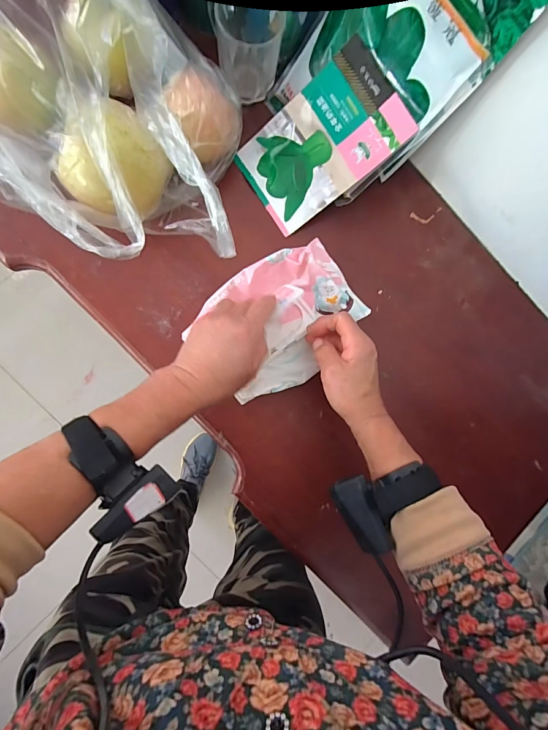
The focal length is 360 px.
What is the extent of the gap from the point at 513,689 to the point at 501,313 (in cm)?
39.5

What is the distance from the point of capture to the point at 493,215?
43.8 cm

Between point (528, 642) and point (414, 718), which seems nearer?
point (414, 718)

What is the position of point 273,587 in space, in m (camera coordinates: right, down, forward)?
(-0.001, 0.335, 0.542)

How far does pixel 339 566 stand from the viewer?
0.440 m

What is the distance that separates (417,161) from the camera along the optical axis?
464mm

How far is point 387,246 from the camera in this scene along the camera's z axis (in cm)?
46.8

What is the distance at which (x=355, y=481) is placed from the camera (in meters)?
0.333

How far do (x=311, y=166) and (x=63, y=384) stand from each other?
1002 millimetres

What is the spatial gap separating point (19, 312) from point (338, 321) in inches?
42.72

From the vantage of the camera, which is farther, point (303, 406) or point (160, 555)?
point (160, 555)

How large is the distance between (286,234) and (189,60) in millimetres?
193

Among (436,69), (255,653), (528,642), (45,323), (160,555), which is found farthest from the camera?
(45,323)

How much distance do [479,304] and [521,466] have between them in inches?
8.80

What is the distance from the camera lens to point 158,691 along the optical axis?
0.589 feet

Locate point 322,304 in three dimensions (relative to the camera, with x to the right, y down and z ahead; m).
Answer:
(0.060, -0.075, 0.440)

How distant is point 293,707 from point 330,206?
1.524 feet

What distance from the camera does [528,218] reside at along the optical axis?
40.6 cm

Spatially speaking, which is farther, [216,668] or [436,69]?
[436,69]

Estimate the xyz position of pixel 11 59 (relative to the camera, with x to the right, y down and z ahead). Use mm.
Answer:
(-234, -272, 319)

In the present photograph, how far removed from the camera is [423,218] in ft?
1.547

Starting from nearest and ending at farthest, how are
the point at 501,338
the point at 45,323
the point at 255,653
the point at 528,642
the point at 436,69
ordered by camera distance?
1. the point at 255,653
2. the point at 528,642
3. the point at 436,69
4. the point at 501,338
5. the point at 45,323

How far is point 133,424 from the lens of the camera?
29.0 centimetres
